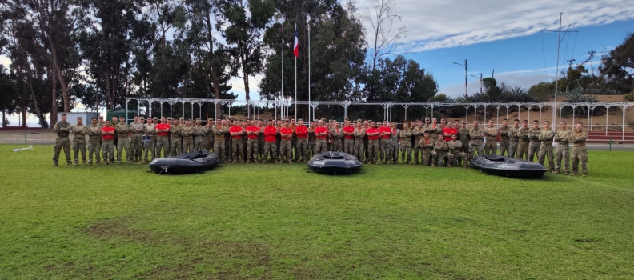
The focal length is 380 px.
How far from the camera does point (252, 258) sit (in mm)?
5137

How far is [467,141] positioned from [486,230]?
389 inches

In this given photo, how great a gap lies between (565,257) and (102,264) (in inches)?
239

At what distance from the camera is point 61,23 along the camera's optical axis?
43594 millimetres

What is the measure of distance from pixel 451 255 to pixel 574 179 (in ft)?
29.8

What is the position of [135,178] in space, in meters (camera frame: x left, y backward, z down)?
(5.33, -11.27, 1.14)

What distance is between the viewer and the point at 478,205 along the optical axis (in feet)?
27.4

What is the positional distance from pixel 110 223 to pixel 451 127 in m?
12.8

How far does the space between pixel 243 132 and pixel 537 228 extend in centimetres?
1115

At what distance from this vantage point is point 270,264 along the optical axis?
16.1ft

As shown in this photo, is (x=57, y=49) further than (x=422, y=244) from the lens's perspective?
Yes

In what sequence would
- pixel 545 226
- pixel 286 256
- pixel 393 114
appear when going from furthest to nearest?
pixel 393 114
pixel 545 226
pixel 286 256

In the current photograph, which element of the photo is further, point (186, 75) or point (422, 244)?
point (186, 75)

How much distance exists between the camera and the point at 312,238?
5934 mm

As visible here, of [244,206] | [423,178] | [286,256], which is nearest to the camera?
[286,256]

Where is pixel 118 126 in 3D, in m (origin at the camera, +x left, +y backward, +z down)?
(7.60, -14.66, -0.50)

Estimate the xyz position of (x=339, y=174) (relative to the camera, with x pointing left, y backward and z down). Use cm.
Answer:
(-74, -1249, 113)

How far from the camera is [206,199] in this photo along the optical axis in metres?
8.55

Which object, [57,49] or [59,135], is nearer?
[59,135]

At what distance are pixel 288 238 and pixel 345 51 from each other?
35.0 metres

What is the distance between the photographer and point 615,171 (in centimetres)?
1366

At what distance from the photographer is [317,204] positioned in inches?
325

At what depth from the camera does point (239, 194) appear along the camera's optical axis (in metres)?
9.10
